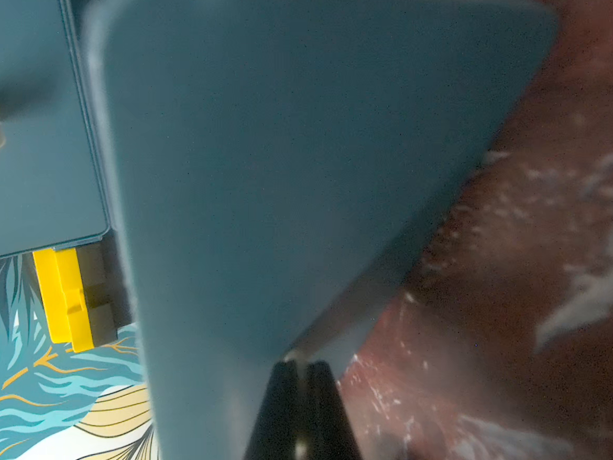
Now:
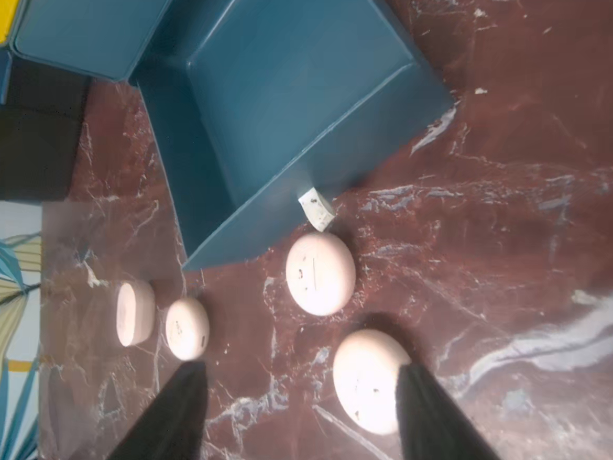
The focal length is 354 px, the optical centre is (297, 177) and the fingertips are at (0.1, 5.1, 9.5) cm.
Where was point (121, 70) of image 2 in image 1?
[95, 220]
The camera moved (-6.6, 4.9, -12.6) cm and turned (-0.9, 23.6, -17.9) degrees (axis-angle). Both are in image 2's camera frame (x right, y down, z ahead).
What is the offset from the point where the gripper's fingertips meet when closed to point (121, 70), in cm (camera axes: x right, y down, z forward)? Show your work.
In image 1: (95, 220)
Lens distortion: small
Corrected for the turn = (95, 220) rotated by (0.9, -23.6, 17.9) degrees = (-181, 109)
Parallax in x = -181 − 121 = -302 px
Pixels from centre = -181 − 297 = -478 px
Depth = (focal length × move right − pixels from centre × move ahead) ÷ parallax = (354 × (-6.6) − (-478) × (-12.6)) ÷ (-302) = (-2336.4 − 6022.8) ÷ (-302) = -8359.2 ÷ (-302) = 27.7 cm
Right of the camera ≈ -13.8 cm
Down from the camera ≈ -7.8 cm
Offset = (right, down, depth) − fingertips = (-13.8, -7.8, 27.7) − (0.1, 5.1, 9.5) = (-13.9, -12.9, 18.2) cm
Between the fingers? no
